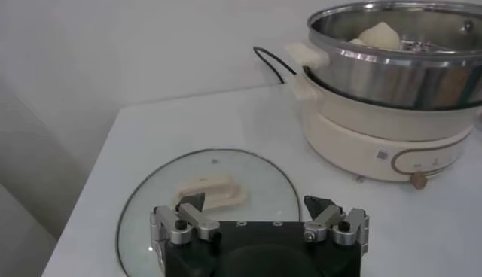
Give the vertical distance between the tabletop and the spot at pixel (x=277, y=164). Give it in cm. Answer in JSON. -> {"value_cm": 0.0}
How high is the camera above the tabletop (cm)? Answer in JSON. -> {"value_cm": 32.7}
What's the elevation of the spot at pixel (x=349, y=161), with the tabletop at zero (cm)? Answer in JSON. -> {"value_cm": 3.6}
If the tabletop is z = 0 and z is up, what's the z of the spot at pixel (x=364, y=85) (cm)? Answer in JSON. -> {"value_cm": 16.9}
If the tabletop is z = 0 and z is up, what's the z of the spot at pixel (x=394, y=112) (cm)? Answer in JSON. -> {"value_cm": 14.2}
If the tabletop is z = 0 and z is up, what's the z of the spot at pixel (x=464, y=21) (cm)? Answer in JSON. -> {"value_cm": 19.9}
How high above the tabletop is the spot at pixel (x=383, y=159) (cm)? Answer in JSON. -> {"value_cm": 5.8}
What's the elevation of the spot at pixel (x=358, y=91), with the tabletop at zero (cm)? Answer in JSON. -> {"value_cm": 16.0}
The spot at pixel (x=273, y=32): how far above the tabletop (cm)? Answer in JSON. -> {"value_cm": 14.4}
